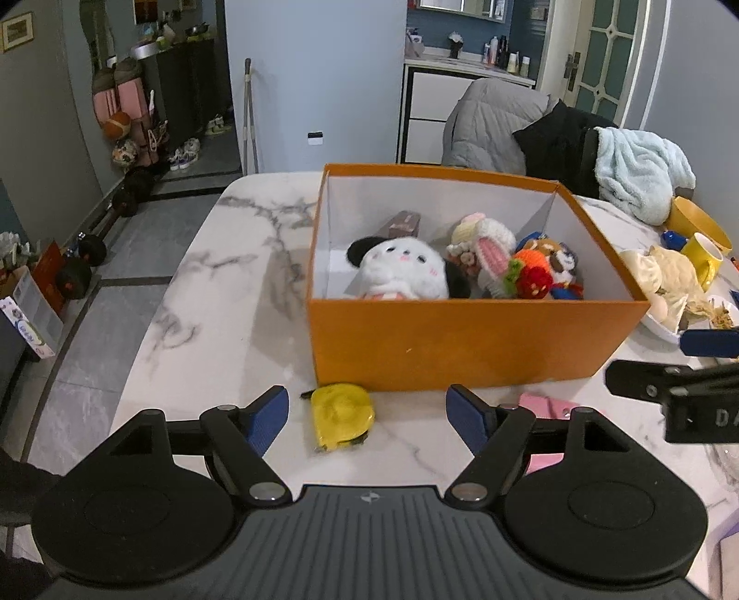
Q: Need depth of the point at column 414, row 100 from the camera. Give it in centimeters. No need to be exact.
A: about 164 centimeters
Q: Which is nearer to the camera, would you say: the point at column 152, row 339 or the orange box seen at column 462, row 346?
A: the orange box seen at column 462, row 346
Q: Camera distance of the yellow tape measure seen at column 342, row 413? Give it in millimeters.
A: about 250 millimeters
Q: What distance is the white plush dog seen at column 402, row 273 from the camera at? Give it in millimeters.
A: about 277 millimeters
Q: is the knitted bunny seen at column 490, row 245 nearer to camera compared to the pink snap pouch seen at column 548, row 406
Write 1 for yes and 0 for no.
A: 0
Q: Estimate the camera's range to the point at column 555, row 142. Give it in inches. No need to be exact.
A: about 28 inches
